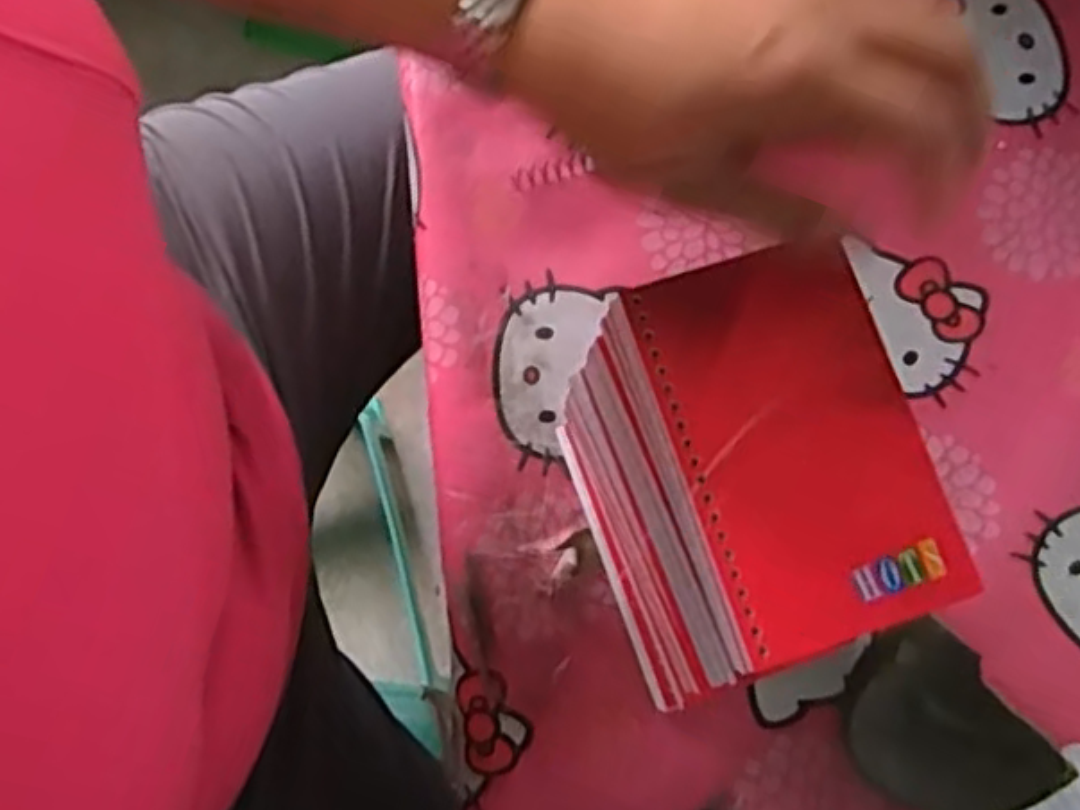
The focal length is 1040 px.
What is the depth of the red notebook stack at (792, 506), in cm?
39.4
